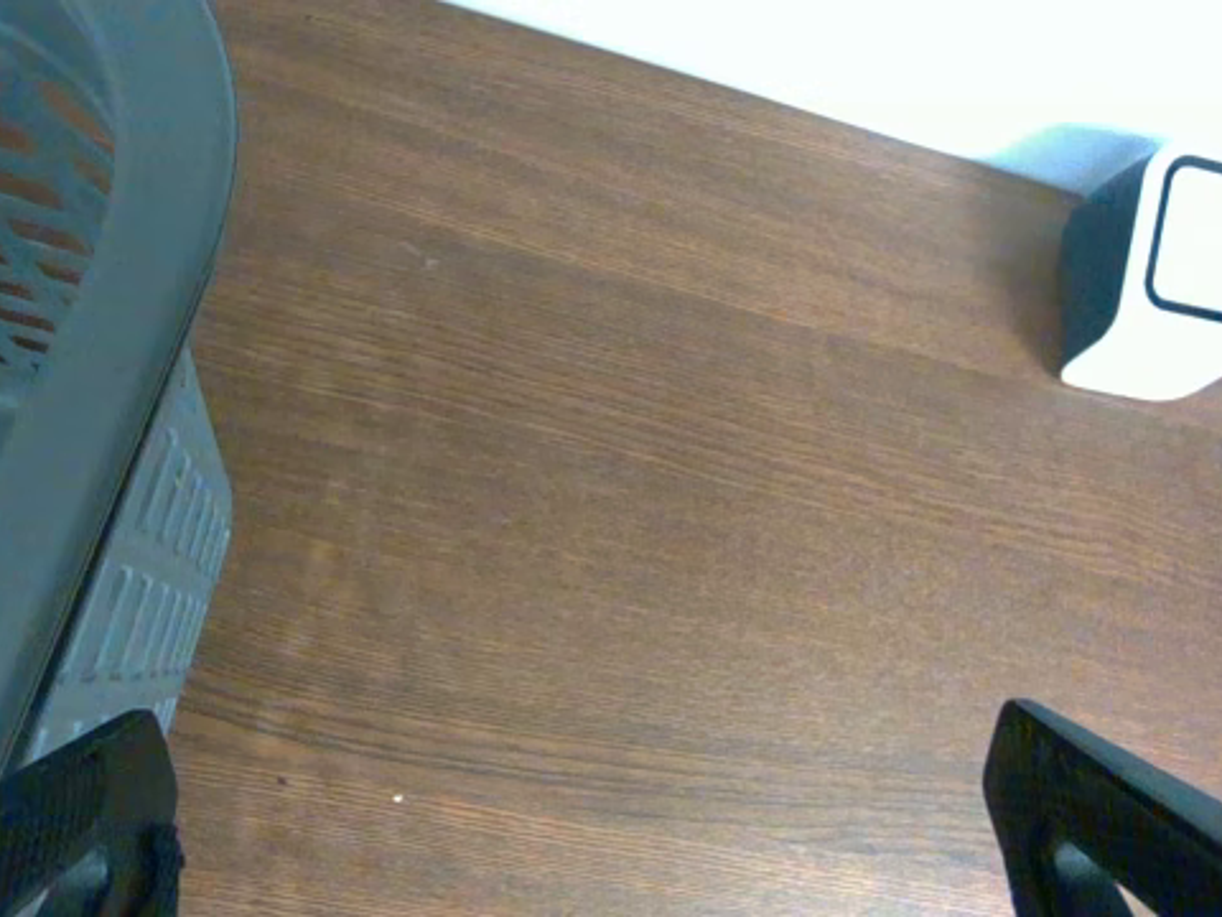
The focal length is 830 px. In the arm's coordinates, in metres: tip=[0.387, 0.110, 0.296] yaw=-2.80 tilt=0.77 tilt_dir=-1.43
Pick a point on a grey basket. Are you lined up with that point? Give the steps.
Grey basket: at (3, 136)
Going straight down, the gripper lands at: (460, 718)
Offset right in the picture ≈ -0.132 m
Offset up in the picture ≈ 0.142 m
Picture right, in the arm's axes = (cos(yaw), sin(yaw)) = (cos(-2.80), sin(-2.80)) = (-0.942, -0.335)
Picture up, in the arm's axes = (-sin(yaw), cos(yaw)) = (0.335, -0.942)
Move = offset right · picture right + offset up · picture up = -0.132 · (-0.942, -0.335) + 0.142 · (0.335, -0.942) = (0.172, -0.090) m
Target = tip + move = (0.387, 0.110) + (0.172, -0.090) = (0.559, 0.020) m
Distance to move = √(0.172² + (-0.090)²) = 0.194 m
Lined up (within 0.02 m)? 0.194 ≥ 0.02, so no
